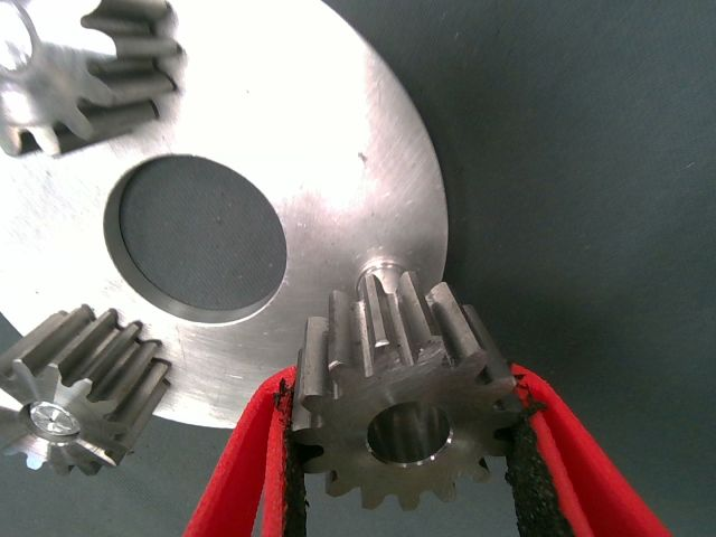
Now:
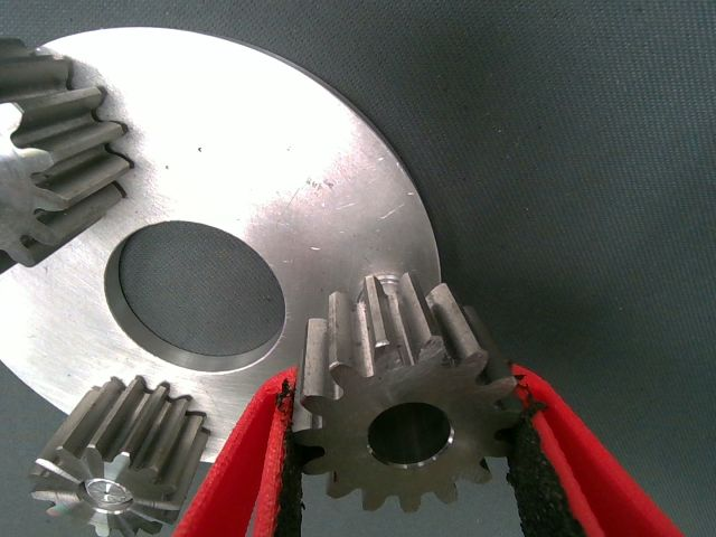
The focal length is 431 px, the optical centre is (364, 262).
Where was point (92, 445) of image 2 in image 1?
[54, 365]
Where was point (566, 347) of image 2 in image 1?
[550, 296]
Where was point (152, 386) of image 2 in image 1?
[124, 323]
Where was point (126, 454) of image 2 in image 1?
[89, 382]
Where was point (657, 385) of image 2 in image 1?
[642, 342]
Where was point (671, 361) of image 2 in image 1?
[657, 316]
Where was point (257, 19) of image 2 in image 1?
out of view
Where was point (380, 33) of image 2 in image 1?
out of view
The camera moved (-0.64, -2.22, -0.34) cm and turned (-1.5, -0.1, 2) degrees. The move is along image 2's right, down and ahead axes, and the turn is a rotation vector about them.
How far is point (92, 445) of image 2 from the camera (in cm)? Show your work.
In image 1: (54, 365)
Lens distortion: small
Without the rotation = (54, 365) rotated by (1.5, 0.1, -2) degrees = (61, 364)
Shift in y = 364 − 445 = -81 px
Pixels from centre = 364 − 262 = 102 px
Depth = (focal length × move down − pixels from centre × move ahead) ÷ shift = (431 × (-2.22) − 102 × (-0.34)) ÷ (-81) = (-956.82 − (-34.68)) ÷ (-81) = -922.14 ÷ (-81) = 11.4 cm
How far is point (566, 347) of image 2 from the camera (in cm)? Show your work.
In image 1: (550, 296)
Lens distortion: small
Without the rotation = (550, 296) rotated by (1.5, 0.1, -2) degrees = (551, 278)
Shift in y = 278 − 347 = -69 px
Pixels from centre = 278 − 262 = 16 px
Depth = (focal length × move down − pixels from centre × move ahead) ÷ shift = (431 × (-2.22) − 16 × (-0.34)) ÷ (-69) = (-956.82 − (-5.44)) ÷ (-69) = -951.38 ÷ (-69) = 13.8 cm
